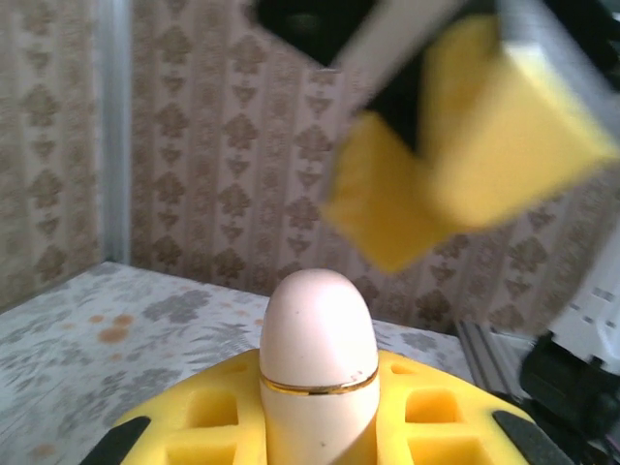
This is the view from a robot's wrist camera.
**Is the surface at (284, 36) or is the surface at (202, 416) the farther one from the camera?**
surface at (284, 36)

**How far does the surface at (464, 275) lie from the point of view of this shot (cm)? Digits only.**
71.3

**By what amount is the surface at (119, 366) deeper than the surface at (481, 132) (cm)? Digits only.**
40.5

